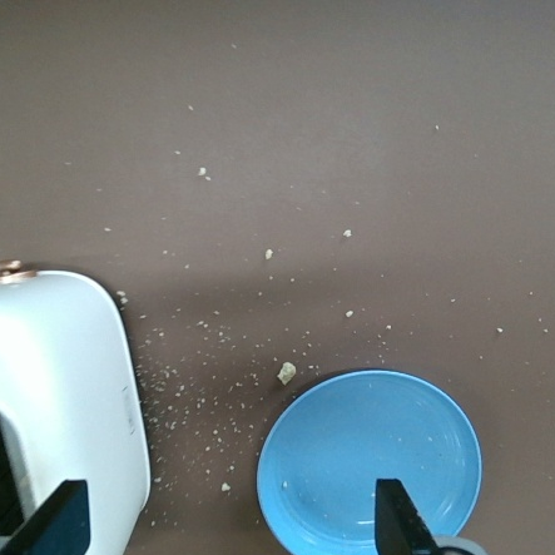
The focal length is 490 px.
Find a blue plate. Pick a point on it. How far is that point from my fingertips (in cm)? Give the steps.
Where the fingertips would meet: at (234, 489), depth ≈ 16.4 cm
Blue plate: at (365, 426), depth ≈ 43.3 cm
Forward = object depth - fingertip depth = 43.3 - 16.4 = 26.9 cm
Right of the fingertips ≈ 10.0 cm
Down from the fingertips ≈ 4.5 cm
Distance = √(forward² + right² + down²) = √(26.9² + 10.0² + 4.5²) = 29.0 cm
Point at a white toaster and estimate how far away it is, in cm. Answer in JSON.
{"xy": [11, 366], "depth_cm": 25.7}
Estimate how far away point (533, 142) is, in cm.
40.4
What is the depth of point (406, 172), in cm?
40.4
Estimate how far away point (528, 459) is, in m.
0.454
